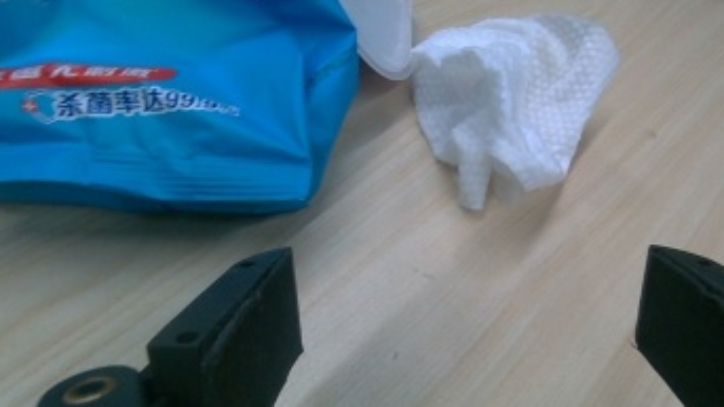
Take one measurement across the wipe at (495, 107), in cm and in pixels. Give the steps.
Real span ≈ 8.6 cm
Edges: (422, 133), (614, 67)
Span in pixels = sqrt((614 - 422)^2 + (133 - 67)^2) = 203 px
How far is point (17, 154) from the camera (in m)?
0.12
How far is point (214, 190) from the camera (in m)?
0.13
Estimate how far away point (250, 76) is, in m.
0.14
